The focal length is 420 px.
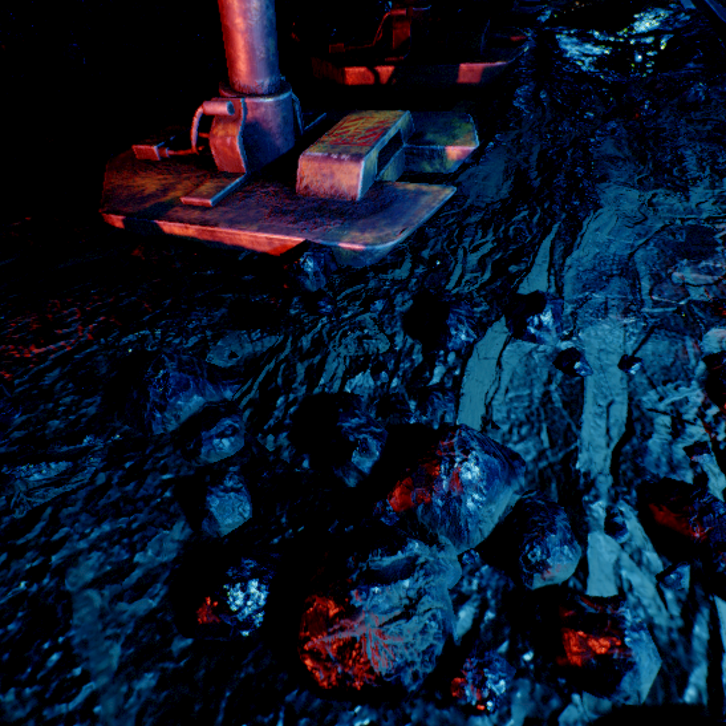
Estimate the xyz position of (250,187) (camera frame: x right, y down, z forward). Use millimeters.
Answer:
(-584, -918, 2182)

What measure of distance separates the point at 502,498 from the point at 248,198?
5.93 ft

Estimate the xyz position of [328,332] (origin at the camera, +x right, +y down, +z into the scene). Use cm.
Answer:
(-12, -11, 152)

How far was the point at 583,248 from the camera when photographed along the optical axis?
1769 millimetres

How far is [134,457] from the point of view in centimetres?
119

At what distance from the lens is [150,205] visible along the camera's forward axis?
2.15 metres

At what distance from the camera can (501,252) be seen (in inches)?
70.5

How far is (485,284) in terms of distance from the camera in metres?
1.64

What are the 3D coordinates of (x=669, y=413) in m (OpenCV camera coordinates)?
(0.90, 0.14, 1.23)

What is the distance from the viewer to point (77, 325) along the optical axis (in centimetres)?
151

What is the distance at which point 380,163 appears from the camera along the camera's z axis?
88.4 inches

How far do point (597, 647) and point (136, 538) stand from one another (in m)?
1.00

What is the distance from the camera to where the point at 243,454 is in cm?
123

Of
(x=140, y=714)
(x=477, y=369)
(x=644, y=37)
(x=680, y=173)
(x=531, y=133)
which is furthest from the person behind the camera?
(x=644, y=37)

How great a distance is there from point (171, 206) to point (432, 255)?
1.35 metres

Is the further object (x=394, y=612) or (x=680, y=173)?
(x=680, y=173)

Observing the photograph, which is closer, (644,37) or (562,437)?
(562,437)

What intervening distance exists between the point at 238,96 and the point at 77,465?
1.90 metres

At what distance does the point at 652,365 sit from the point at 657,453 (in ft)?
1.15

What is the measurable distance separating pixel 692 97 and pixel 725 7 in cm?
391

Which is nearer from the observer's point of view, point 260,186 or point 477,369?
point 477,369

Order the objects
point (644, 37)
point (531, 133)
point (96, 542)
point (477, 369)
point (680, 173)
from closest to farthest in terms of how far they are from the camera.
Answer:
1. point (96, 542)
2. point (477, 369)
3. point (680, 173)
4. point (531, 133)
5. point (644, 37)

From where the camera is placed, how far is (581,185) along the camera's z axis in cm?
216
